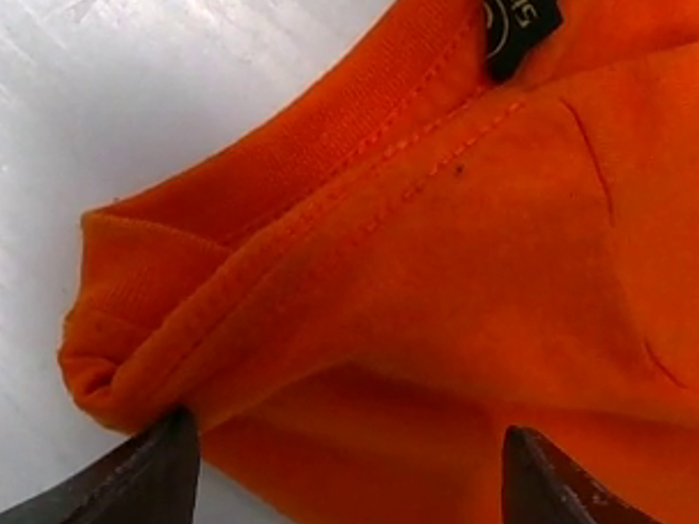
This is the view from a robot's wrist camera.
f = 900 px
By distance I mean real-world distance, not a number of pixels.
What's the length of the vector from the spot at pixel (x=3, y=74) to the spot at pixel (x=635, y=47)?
About 10.9 cm

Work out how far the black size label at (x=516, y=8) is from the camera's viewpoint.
About 15.4 cm

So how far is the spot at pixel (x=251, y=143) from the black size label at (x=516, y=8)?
About 5.0 cm

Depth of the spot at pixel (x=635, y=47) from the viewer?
About 16.6 cm

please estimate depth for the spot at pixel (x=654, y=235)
About 16.2 cm

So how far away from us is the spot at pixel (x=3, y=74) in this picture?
About 14.8 cm

